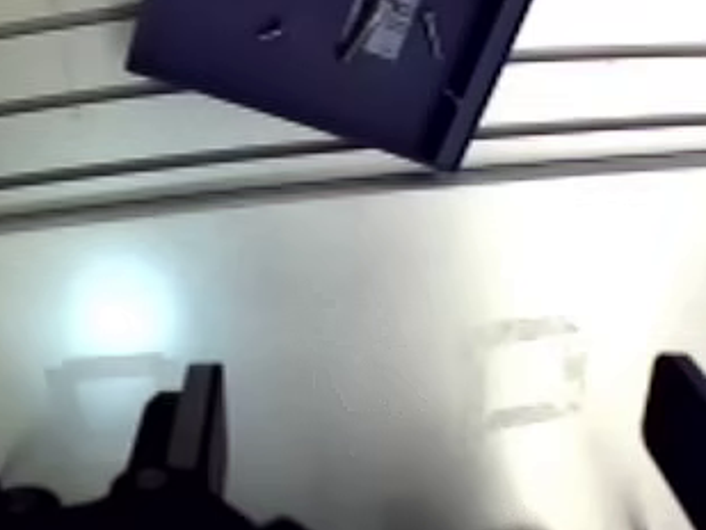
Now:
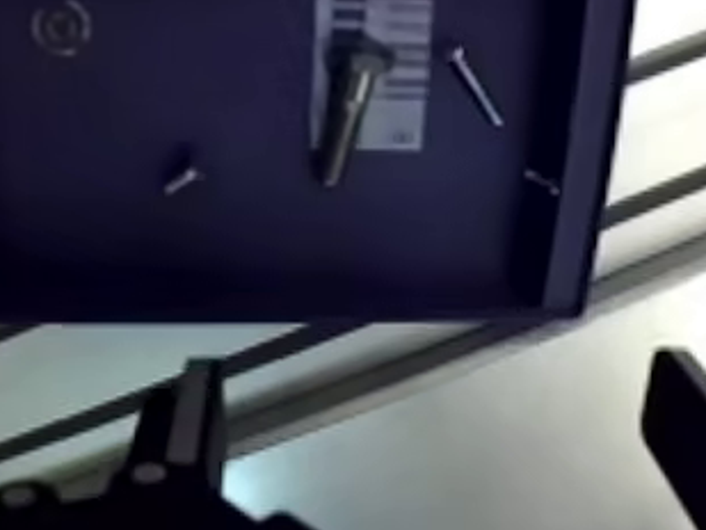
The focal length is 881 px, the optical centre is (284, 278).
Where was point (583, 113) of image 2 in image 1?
[483, 63]
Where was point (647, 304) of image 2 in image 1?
[492, 189]
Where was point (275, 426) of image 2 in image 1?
[264, 195]
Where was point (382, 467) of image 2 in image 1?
[316, 242]
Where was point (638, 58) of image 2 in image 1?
[518, 50]
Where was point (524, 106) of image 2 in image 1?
[453, 54]
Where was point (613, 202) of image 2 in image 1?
[484, 124]
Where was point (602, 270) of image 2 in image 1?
[471, 162]
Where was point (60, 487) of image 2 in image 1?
[115, 206]
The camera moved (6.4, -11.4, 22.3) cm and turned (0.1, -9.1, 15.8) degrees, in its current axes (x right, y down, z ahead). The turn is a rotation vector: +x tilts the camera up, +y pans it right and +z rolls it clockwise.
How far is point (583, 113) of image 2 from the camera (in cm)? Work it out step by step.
Same point in image 1: (483, 63)
Lens distortion: too large to triangulate
Estimated depth ≈ 25.4 cm
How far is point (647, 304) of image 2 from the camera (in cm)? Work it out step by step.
Same point in image 1: (492, 189)
Lens distortion: too large to triangulate
Estimated depth ≈ 30.8 cm
